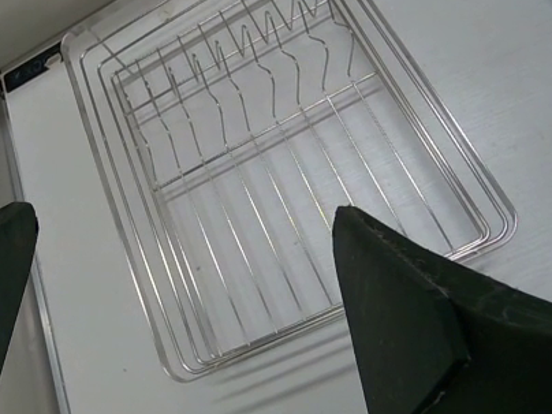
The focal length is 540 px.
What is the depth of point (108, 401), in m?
0.58
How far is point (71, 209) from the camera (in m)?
0.67
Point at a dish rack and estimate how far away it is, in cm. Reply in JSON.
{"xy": [252, 97], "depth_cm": 62.1}
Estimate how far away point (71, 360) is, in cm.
61.3
